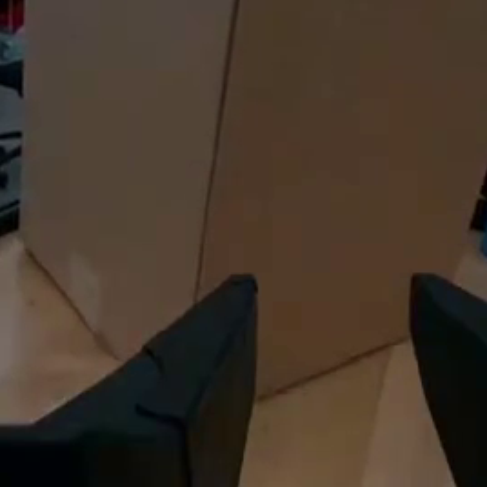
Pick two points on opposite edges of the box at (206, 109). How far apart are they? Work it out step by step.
True span ≈ 32.7 cm
Endpoints: (27, 65), (480, 178)
Span in the image = √((480 − 27)² + (178 − 65)²) = 467 px
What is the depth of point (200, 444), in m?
0.062
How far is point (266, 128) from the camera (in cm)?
27.4
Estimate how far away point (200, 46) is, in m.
0.257
